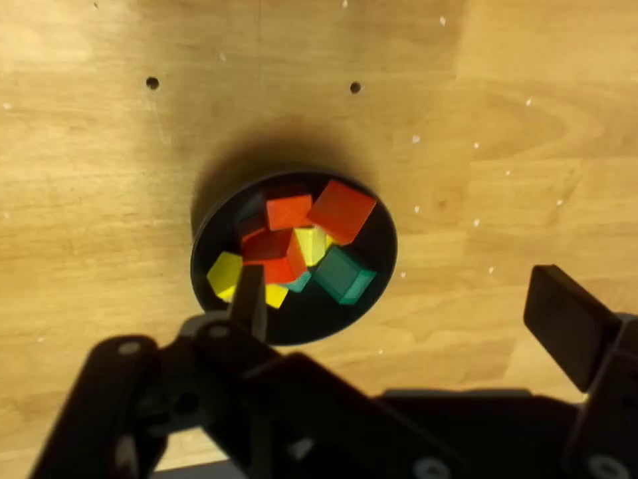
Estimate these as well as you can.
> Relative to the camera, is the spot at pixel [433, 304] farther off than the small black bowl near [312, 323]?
yes
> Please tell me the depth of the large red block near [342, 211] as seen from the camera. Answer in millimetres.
392 millimetres
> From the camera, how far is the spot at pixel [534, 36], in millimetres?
418 millimetres
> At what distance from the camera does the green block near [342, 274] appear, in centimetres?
43.0 centimetres
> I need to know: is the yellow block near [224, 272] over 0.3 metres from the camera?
yes
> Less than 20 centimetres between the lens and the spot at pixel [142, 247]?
no
